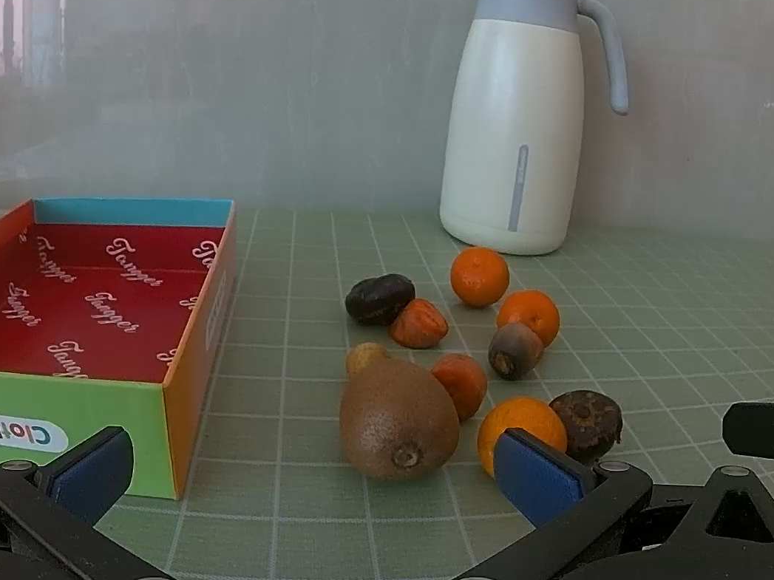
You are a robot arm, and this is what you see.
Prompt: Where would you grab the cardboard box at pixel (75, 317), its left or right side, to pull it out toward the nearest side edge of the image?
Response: left

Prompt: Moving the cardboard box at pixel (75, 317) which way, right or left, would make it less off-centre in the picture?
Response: right

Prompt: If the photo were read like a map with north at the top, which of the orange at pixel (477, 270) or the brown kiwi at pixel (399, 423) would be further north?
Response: the orange

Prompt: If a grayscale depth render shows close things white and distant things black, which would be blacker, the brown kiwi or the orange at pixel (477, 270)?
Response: the orange

